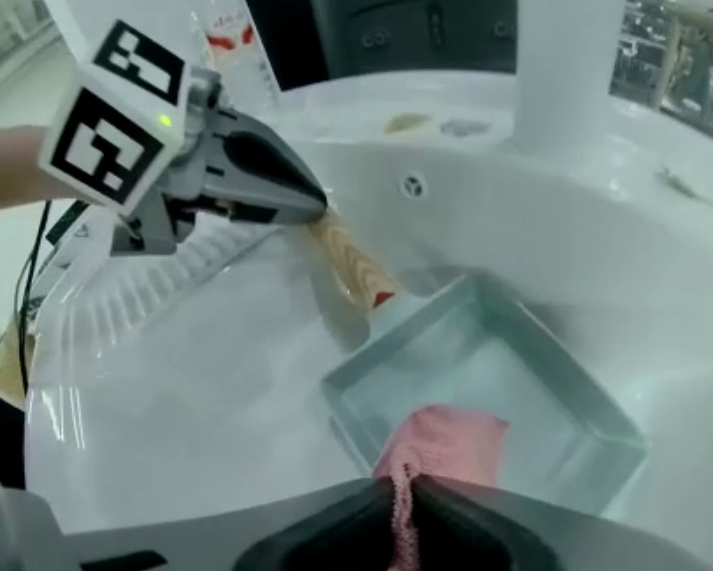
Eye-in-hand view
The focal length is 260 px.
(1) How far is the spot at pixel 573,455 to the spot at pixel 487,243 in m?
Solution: 0.18 meters
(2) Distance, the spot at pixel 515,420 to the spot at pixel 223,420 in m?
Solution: 0.26 meters
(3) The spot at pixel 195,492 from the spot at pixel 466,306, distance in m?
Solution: 0.31 meters
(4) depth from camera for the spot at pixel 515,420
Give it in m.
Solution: 0.16 meters
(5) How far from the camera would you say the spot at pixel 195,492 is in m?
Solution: 0.19 meters
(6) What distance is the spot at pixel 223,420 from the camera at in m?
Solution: 0.22 meters
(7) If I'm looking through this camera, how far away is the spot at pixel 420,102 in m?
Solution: 0.24 meters
